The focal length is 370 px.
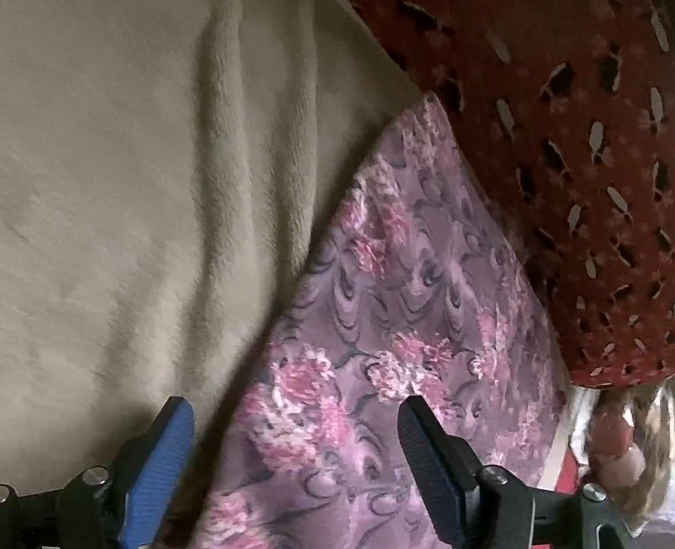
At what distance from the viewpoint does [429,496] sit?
0.272ft

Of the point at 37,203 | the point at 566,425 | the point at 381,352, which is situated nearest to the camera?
the point at 37,203

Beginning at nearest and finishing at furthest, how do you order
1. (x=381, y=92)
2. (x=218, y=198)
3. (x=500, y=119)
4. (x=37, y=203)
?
(x=37, y=203)
(x=218, y=198)
(x=381, y=92)
(x=500, y=119)

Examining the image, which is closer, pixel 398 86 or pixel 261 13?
pixel 261 13

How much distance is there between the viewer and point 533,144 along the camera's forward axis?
0.334 m

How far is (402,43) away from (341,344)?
1.022 feet

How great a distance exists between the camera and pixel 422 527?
0.177m

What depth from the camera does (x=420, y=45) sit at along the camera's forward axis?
1.002ft

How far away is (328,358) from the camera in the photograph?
146 mm

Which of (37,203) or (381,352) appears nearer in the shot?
(37,203)

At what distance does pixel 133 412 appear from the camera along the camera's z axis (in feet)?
0.331

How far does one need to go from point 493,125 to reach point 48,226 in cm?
38.6

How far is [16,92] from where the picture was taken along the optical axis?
0.079 m

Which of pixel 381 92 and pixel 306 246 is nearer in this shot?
pixel 306 246

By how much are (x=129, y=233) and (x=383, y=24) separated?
325 mm

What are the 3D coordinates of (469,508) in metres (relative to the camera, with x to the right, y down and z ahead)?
(0.031, 0.050, 0.065)

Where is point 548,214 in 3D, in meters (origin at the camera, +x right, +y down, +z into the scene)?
(0.256, -0.077, 0.389)

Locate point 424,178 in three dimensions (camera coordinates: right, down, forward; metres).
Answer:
(0.053, -0.058, 0.213)

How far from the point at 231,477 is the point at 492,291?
21.5 cm

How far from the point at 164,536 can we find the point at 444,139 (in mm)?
250

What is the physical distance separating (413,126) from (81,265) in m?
0.182

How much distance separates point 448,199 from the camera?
227 mm

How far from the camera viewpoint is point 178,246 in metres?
0.123
